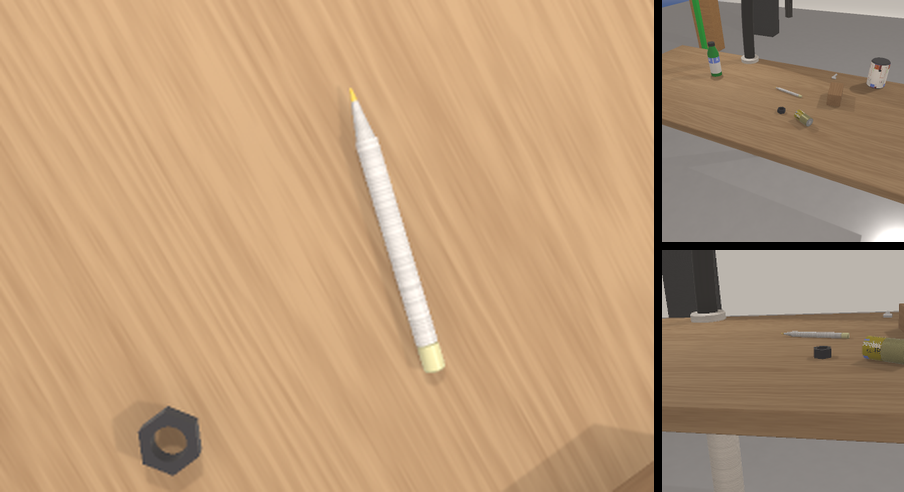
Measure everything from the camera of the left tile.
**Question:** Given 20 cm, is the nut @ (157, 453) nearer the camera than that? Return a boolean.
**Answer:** False

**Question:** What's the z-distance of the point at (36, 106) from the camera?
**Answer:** 40.8 cm.

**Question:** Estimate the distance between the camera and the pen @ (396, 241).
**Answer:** 40.9 cm.

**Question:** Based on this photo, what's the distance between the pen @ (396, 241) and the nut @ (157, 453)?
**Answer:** 14.6 cm.

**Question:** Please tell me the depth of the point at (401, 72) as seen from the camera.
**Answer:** 41.5 cm.

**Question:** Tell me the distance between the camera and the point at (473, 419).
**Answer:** 42.5 cm.

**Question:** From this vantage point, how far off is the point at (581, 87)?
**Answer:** 41.9 cm.

